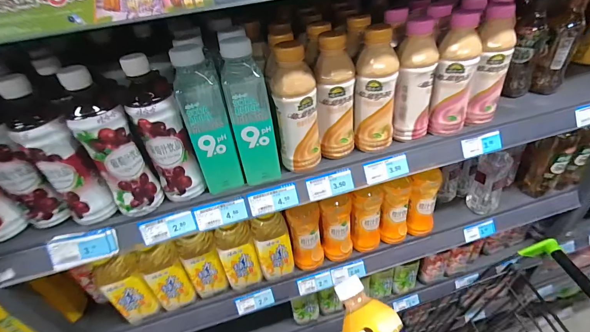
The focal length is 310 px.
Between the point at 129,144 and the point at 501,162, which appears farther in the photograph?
the point at 501,162

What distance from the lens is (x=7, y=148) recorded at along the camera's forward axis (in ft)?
1.333

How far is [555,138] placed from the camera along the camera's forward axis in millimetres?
699

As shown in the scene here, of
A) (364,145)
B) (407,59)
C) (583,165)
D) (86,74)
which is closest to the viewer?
(86,74)

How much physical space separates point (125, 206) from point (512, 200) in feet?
2.998

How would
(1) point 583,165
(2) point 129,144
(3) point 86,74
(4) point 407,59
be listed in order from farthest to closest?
(1) point 583,165 → (4) point 407,59 → (2) point 129,144 → (3) point 86,74

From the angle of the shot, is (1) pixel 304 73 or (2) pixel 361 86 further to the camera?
(2) pixel 361 86

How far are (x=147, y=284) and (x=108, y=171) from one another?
0.264 meters

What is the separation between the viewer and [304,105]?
0.436 m

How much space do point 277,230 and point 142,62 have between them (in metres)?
0.352

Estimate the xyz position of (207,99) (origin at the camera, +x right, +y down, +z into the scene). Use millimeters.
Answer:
(-115, -88, 402)

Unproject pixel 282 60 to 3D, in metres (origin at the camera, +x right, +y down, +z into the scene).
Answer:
(-0.016, -0.143, 0.412)

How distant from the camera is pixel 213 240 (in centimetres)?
57.7

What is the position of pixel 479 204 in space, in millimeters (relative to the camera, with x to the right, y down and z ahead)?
(451, 94, 741)

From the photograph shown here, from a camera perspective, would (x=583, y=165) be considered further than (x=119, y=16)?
Yes

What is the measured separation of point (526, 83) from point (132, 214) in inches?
30.45

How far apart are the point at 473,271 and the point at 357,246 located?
1.541ft

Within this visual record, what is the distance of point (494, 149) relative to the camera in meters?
0.556

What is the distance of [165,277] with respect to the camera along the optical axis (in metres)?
0.572

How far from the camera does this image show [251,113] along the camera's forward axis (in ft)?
1.377

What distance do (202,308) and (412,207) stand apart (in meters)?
0.507

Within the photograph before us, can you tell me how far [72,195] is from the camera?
433 mm

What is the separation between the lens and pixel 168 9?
30.1 cm
